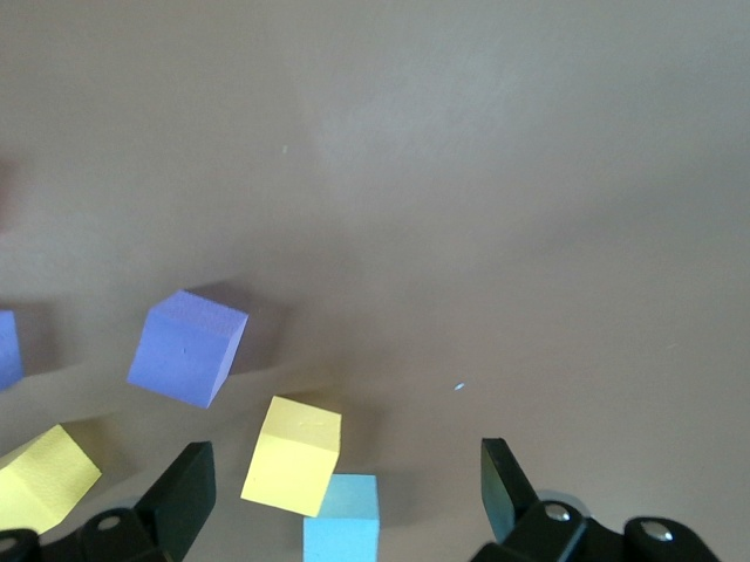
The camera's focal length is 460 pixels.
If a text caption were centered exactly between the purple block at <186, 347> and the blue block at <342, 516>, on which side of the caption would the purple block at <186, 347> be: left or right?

left

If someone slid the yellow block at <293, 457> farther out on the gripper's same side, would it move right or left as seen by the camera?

left

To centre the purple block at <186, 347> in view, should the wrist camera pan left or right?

left

